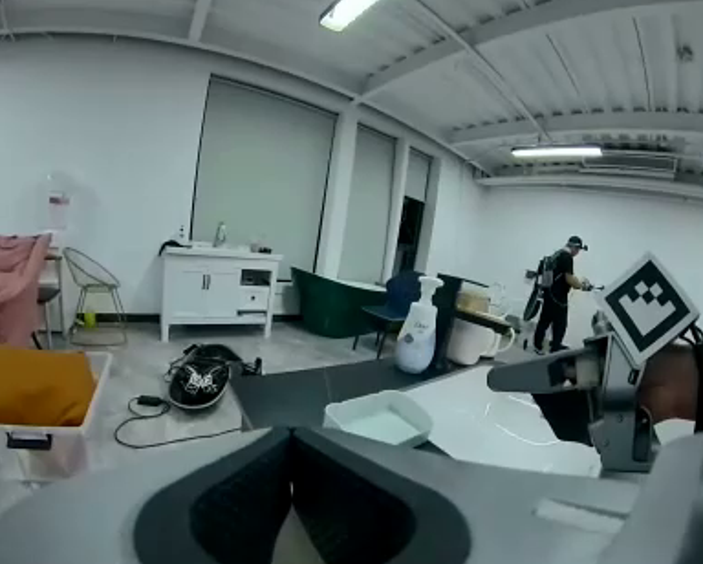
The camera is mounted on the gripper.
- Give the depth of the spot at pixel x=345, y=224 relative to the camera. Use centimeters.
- 343.0 centimeters.
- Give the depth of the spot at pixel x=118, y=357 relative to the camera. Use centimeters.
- 146.2 centimeters.
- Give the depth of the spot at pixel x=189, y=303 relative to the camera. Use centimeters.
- 197.8 centimeters.
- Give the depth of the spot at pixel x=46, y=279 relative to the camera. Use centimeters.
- 131.4 centimeters.
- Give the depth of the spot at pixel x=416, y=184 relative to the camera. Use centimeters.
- 435.7 centimeters.
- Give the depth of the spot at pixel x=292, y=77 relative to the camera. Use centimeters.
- 269.8 centimeters.
